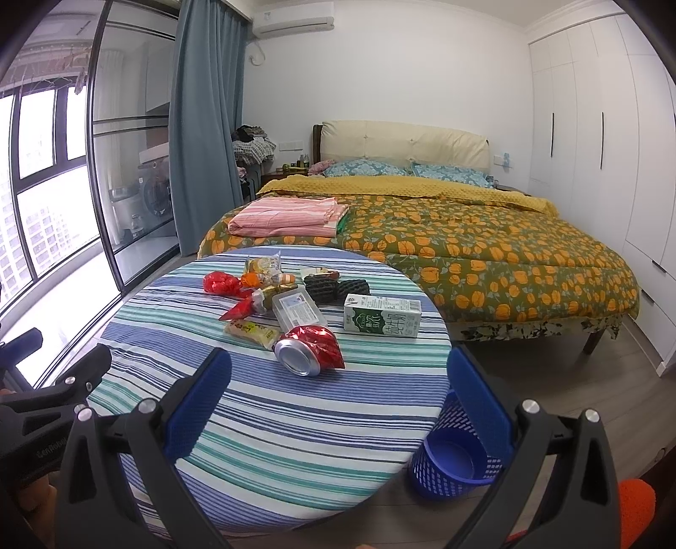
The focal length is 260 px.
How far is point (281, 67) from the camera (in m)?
1.998
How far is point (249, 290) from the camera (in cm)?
49.4
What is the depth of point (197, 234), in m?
1.803
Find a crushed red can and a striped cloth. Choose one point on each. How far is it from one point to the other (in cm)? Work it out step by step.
Crushed red can: pixel (308, 349), depth ≈ 30.1 cm
Striped cloth: pixel (290, 450), depth ≈ 23.1 cm
Gap in the image plane ≈ 10.0 cm
Depth gap = 30.1 − 23.1 = 7.0 cm
Distance = √(gap in the image plane² + depth gap²) = √(10.0² + 7.0²) = 12.2 cm
